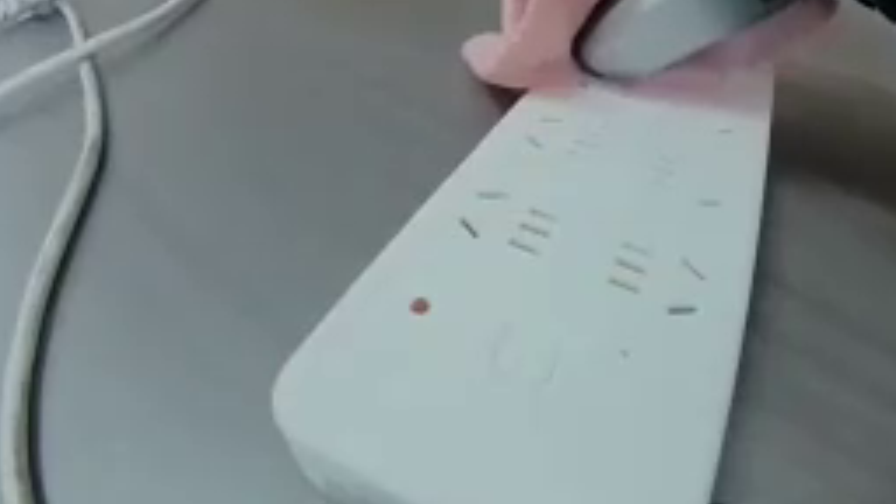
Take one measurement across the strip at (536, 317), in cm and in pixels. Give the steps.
True size ≈ 8.6 cm
Endpoints: (355, 281), (740, 358)
Size in pixels = √((740 − 355)² + (358 − 281)²) = 393 px
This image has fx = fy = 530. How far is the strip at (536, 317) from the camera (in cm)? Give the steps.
Depth = focal length × true size ÷ size in pixels = 530 × 8.6 ÷ 393 = 11.6 cm
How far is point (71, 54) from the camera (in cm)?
21.2
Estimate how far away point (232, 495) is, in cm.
10.6
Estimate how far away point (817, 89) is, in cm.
27.1
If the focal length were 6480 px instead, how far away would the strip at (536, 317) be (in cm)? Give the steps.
Depth = focal length × true size ÷ size in pixels = 6480 × 8.6 ÷ 393 = 141.8 cm
